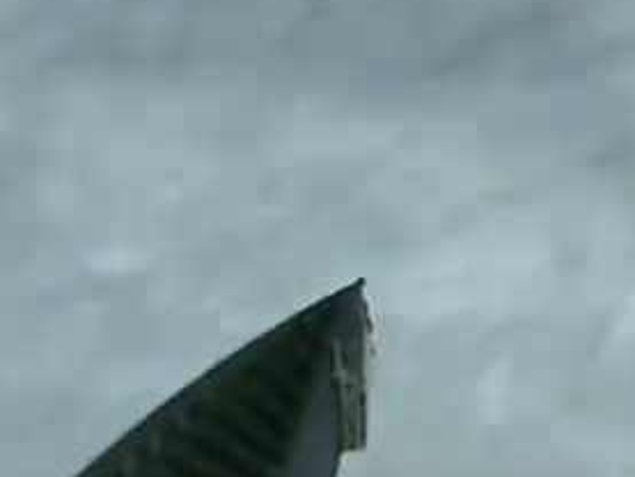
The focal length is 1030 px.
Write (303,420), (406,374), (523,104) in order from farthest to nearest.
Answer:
(406,374)
(523,104)
(303,420)

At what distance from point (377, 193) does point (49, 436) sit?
71 mm

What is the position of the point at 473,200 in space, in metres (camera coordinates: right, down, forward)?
(0.022, -0.005, 0.146)

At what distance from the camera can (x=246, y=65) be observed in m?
0.141

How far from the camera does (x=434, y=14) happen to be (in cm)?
13.4

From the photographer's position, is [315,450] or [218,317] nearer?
[315,450]

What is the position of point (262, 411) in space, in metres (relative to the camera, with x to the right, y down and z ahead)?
(-0.006, 0.018, 0.110)

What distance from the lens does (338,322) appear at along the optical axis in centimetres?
12.3

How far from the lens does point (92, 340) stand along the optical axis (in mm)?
166

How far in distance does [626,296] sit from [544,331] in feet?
0.044

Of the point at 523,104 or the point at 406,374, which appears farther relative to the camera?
the point at 406,374

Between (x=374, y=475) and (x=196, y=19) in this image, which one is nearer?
(x=196, y=19)

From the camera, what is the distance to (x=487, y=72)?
0.447 feet

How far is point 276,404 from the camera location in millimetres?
111

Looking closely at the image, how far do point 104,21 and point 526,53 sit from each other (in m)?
0.057

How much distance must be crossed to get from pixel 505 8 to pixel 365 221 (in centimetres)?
3.7

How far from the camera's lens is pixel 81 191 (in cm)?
15.4

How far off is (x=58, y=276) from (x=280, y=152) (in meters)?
0.041

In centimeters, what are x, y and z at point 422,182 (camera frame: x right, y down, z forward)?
(1.5, -0.8, 14.5)

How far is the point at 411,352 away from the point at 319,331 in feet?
0.132

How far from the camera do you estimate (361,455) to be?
16.9 centimetres

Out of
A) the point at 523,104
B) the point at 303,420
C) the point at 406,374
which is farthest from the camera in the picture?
the point at 406,374

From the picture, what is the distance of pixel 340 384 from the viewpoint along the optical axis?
0.396 feet
